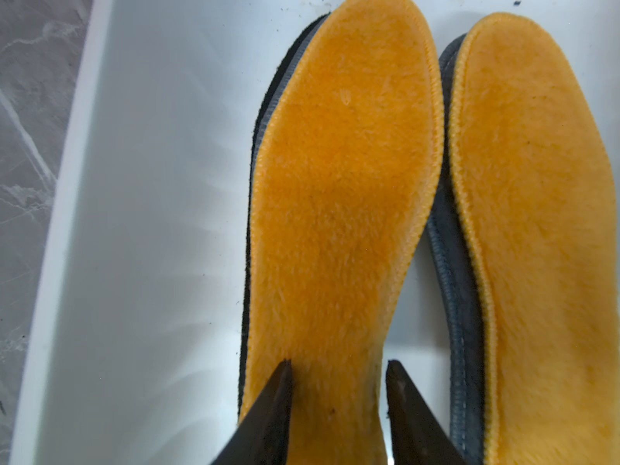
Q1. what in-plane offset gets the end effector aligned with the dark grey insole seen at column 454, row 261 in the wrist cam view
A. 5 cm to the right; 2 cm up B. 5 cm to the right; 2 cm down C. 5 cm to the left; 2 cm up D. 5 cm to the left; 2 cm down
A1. A.

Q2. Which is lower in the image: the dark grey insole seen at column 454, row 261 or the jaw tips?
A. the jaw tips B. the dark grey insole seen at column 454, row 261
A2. A.

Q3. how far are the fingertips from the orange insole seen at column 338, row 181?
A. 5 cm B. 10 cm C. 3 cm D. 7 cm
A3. D.

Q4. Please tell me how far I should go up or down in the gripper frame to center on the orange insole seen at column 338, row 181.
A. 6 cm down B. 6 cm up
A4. B.

